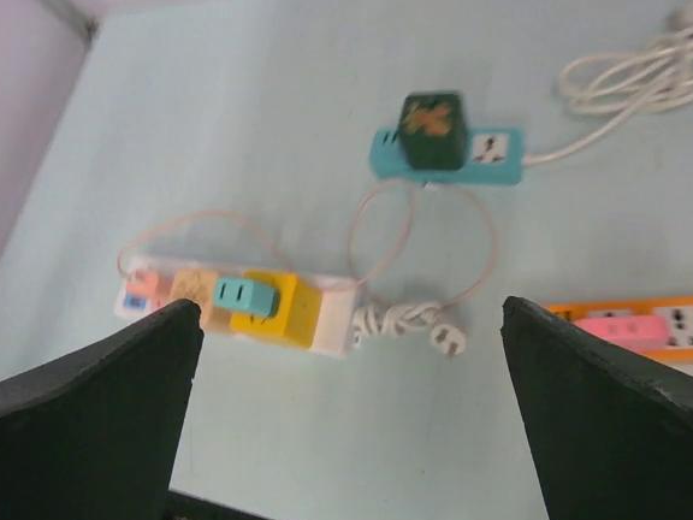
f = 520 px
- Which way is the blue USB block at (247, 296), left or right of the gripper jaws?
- Left
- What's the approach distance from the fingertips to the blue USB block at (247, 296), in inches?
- Around 6.4 inches
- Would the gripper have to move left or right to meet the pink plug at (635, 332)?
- Right
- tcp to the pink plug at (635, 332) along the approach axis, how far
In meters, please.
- Around 0.118 meters
